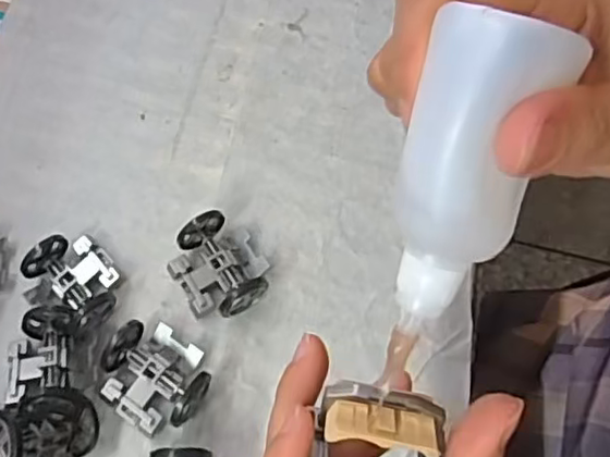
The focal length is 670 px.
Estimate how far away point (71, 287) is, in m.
0.33
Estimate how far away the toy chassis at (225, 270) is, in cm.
34.1
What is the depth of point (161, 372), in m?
0.31
